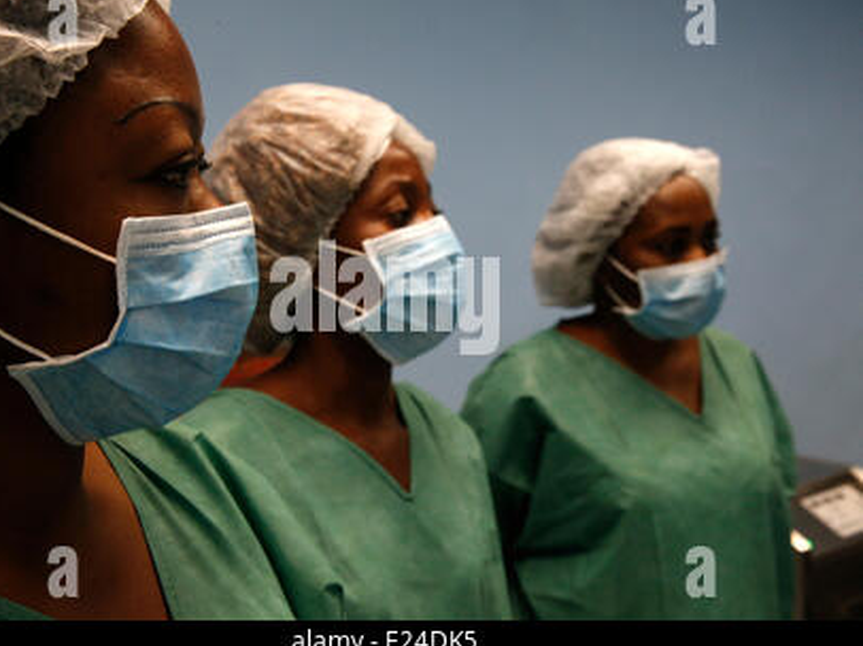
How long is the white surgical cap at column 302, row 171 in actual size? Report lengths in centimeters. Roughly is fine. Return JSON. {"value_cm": 24}
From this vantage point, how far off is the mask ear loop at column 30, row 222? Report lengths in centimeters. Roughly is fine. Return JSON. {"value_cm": 71}
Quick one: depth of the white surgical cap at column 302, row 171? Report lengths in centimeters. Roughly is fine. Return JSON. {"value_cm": 103}
